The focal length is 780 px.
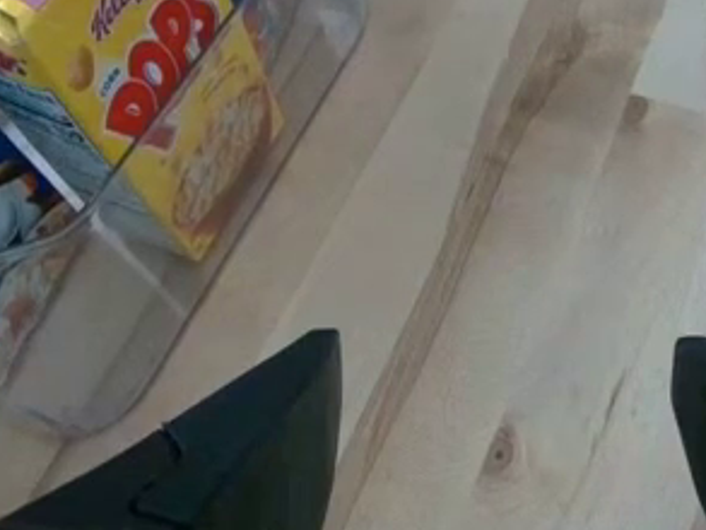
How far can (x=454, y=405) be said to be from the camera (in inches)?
10.20

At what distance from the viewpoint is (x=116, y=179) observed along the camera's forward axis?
250mm

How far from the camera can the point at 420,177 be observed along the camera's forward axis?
0.306m

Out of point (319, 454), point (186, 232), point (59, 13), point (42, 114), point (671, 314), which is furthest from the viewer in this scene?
point (186, 232)

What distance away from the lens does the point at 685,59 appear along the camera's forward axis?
1.004 ft

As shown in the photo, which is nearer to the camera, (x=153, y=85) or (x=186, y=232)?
(x=153, y=85)

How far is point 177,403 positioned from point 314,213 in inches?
3.41

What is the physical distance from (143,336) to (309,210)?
0.077 meters

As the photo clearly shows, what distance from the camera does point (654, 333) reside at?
25.5 centimetres

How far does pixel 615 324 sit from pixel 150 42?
176mm

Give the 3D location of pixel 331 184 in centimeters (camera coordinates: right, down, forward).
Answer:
(-0.8, -3.2, 31.4)

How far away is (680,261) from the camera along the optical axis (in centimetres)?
26.5

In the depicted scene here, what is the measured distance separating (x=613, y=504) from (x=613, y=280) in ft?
0.251

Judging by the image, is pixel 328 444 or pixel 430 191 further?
pixel 430 191

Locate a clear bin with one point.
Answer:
(179, 304)

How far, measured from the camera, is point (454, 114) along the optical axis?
0.317 metres

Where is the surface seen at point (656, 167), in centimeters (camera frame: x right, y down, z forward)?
(11.5, -3.7, 28.5)

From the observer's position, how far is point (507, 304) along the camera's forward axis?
0.892 ft
